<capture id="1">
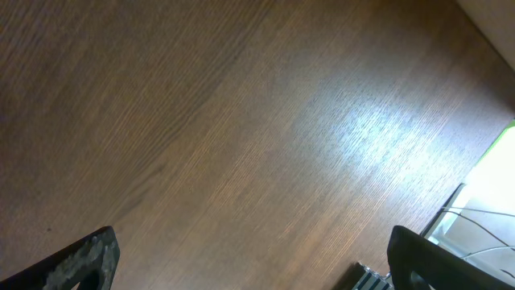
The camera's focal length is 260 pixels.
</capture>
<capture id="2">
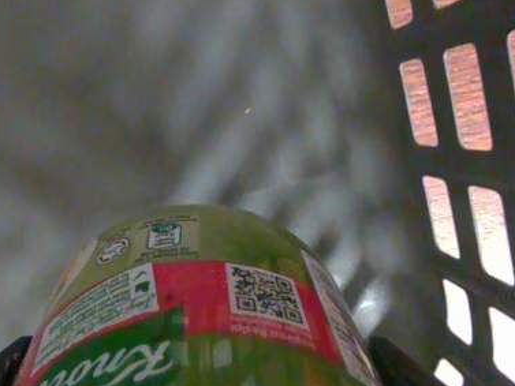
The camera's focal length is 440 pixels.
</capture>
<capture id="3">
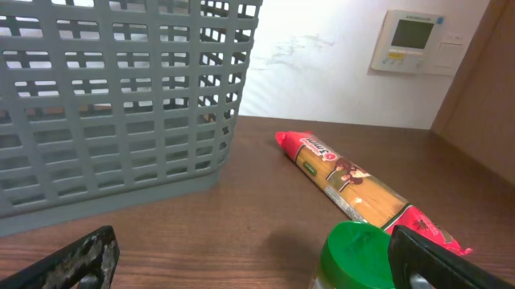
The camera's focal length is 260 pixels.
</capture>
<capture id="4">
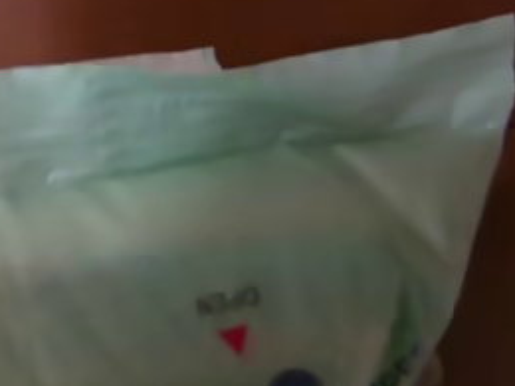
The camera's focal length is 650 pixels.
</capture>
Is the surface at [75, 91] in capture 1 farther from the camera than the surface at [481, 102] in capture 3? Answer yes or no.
no
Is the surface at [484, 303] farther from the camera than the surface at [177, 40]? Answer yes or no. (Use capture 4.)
yes
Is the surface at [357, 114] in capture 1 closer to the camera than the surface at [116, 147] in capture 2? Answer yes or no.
no
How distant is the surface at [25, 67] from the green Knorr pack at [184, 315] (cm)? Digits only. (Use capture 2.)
12.8
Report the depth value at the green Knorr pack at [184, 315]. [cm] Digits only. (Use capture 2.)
6.5
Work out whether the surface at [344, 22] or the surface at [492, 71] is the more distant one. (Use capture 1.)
surface at [492, 71]
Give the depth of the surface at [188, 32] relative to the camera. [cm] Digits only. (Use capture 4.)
7.7
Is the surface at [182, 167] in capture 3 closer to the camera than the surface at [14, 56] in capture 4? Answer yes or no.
no
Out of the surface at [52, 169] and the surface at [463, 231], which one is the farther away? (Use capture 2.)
surface at [52, 169]
